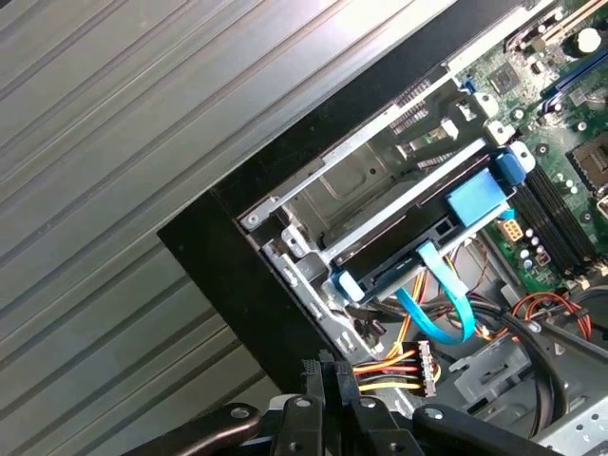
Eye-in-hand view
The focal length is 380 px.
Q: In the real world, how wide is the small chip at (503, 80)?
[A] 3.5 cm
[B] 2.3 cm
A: [B]
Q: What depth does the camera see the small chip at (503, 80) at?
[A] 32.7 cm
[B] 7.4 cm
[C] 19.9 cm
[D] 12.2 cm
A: [A]
